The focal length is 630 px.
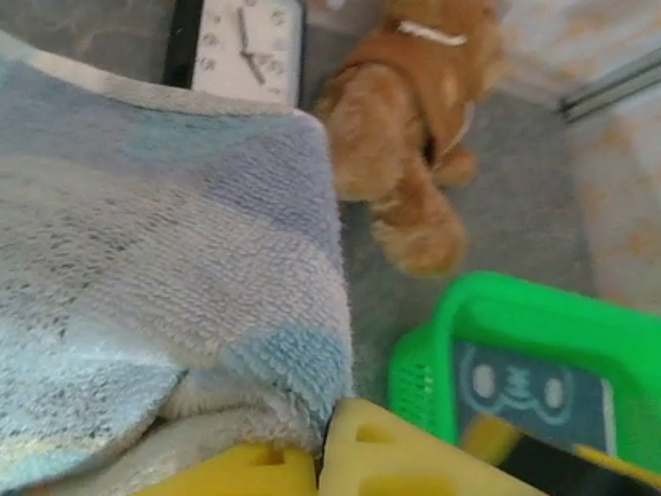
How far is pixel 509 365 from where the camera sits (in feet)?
1.912

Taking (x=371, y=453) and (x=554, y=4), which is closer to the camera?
(x=371, y=453)

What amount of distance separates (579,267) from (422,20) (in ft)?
1.225

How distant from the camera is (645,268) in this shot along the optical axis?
30.26 inches

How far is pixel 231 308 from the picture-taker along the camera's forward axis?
93 millimetres

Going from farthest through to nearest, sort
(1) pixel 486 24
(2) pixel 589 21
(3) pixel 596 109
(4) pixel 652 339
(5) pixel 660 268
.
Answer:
(3) pixel 596 109
(5) pixel 660 268
(2) pixel 589 21
(4) pixel 652 339
(1) pixel 486 24

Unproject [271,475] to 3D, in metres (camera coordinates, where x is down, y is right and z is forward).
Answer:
(0.026, -0.007, 0.074)

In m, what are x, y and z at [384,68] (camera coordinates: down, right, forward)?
(-0.140, 0.042, 0.486)

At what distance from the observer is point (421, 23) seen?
51.0 centimetres

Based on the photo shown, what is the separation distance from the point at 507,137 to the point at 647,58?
0.211 meters

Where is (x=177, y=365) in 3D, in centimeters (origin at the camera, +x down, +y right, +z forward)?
(1.7, -2.3, 9.4)

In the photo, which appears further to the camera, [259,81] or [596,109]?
[596,109]

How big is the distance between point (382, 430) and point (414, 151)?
17.54 inches

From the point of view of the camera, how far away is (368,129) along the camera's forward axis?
0.425 metres

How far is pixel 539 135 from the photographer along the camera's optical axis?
76.0 centimetres

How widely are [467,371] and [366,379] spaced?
93mm

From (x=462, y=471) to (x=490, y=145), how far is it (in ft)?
2.153

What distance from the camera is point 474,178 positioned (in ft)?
2.170

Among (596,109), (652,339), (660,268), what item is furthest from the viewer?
(596,109)

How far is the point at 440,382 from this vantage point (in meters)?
0.439

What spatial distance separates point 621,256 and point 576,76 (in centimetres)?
23.3

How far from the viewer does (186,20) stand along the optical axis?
1.505 feet

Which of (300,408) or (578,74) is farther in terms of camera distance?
(578,74)
